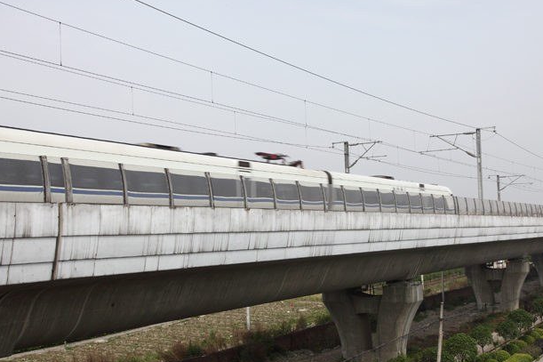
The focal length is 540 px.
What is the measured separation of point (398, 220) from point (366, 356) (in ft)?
33.0

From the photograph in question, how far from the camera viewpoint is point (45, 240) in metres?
11.4

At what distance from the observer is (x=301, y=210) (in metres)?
18.6

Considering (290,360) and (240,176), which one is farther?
(290,360)

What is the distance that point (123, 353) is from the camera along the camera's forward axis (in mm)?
36560

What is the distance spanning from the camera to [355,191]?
23.1 metres

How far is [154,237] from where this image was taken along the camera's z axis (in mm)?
13585

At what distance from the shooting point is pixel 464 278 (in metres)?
77.3

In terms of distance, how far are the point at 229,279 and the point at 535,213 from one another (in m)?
33.7

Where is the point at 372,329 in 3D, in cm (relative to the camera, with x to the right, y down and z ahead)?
(759, 1112, 3941)

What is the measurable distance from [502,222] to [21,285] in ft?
103

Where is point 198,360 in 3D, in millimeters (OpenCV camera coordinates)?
(-4063, 10026, 29740)

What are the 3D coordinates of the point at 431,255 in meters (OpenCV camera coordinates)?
(9.20, 4.29, 30.27)

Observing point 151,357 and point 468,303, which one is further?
point 468,303

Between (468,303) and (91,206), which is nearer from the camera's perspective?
(91,206)

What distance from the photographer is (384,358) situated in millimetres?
29634

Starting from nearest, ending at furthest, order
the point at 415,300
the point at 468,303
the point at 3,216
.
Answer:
the point at 3,216 → the point at 415,300 → the point at 468,303

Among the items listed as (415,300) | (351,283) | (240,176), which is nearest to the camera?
(240,176)

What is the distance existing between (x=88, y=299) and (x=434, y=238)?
19.0m

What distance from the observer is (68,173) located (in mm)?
12884

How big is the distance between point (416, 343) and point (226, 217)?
82.6 ft

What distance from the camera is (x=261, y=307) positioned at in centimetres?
5862

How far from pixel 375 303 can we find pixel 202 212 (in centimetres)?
1820
